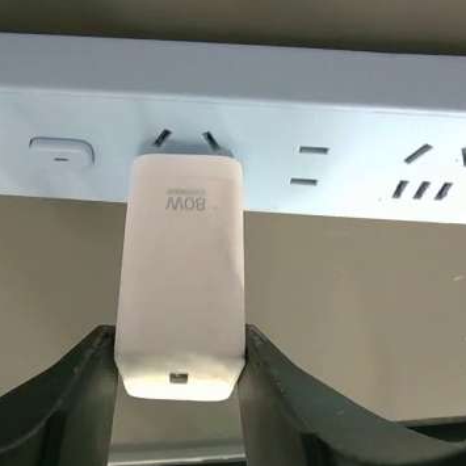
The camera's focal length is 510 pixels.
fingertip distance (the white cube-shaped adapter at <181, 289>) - 2.4 cm.
